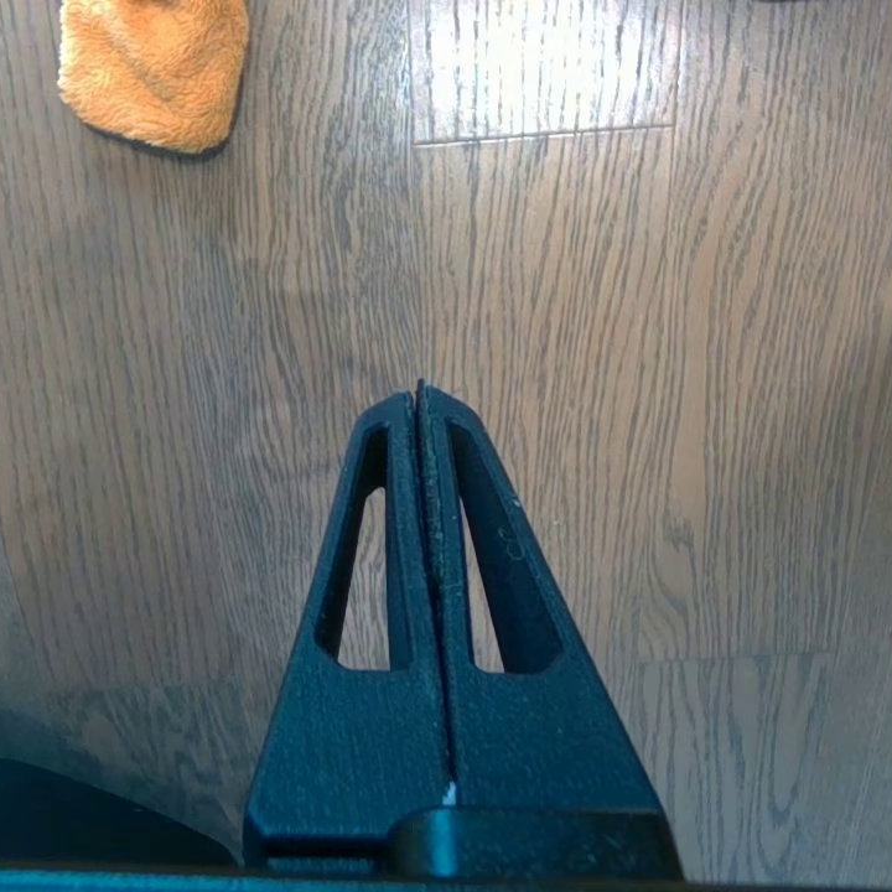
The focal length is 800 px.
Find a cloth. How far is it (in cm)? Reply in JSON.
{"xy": [153, 51], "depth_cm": 34.3}
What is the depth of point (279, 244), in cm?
40.5
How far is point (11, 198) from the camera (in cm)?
39.9
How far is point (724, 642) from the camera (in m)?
0.494
